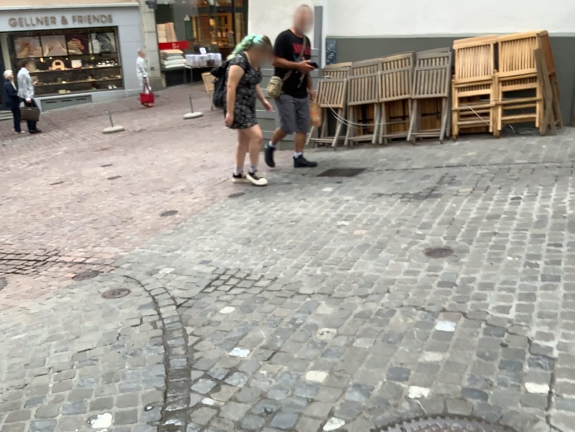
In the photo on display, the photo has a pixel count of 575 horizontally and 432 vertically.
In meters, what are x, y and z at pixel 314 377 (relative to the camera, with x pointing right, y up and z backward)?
(0.11, -0.70, -2.49)

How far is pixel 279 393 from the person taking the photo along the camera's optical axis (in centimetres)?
240

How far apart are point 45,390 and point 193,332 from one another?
776 mm

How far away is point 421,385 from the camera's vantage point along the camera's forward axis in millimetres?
2337

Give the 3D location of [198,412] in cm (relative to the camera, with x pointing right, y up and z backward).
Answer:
(-36, -79, -232)

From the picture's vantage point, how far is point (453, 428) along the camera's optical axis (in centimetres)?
206

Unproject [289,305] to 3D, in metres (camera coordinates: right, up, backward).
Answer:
(0.01, -0.50, -3.23)

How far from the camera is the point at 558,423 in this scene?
6.66 feet

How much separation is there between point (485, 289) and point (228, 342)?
1.39 meters

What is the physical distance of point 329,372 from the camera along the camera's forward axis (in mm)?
2519

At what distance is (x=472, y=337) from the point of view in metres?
2.64

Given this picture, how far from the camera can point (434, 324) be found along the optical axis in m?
2.81

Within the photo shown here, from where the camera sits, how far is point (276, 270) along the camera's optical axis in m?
3.78

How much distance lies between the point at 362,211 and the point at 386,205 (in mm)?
218

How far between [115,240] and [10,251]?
2.97 ft

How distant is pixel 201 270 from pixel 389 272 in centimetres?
129

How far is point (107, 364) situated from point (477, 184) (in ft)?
11.5

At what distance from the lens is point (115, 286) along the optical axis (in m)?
3.84
